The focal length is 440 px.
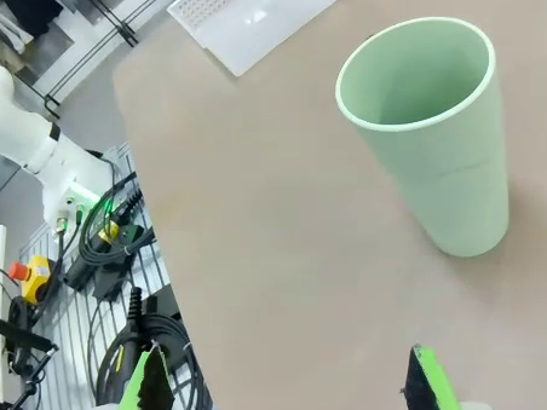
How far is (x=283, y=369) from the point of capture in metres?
0.34

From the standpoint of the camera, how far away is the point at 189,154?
1.882ft

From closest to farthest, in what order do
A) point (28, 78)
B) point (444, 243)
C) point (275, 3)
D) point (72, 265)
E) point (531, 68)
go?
point (444, 243), point (531, 68), point (275, 3), point (72, 265), point (28, 78)

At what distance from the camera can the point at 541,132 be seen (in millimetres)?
323

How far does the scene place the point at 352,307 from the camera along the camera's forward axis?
0.34 metres

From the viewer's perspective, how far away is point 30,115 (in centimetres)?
76.1

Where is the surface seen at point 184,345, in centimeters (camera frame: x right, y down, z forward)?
(-12.3, 19.2, 57.5)

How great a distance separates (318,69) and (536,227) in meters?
0.33

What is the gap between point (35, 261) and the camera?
83.3 centimetres

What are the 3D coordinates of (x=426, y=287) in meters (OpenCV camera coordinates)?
(0.114, 0.061, 0.311)

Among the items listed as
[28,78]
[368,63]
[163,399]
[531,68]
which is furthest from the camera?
[28,78]

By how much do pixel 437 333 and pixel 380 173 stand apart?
0.16 meters

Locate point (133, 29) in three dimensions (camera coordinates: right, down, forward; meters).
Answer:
(-1.255, -1.585, 3.615)

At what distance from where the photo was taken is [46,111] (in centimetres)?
355.6

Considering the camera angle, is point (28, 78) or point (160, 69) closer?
point (160, 69)

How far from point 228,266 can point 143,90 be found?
0.49 metres

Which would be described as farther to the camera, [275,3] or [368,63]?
[275,3]

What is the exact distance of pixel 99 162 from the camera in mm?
908

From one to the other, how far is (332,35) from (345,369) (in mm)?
426

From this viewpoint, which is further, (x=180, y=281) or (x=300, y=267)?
(x=180, y=281)

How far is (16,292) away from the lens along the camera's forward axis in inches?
36.88

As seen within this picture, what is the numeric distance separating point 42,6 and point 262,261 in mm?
3632

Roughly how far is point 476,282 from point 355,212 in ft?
0.42
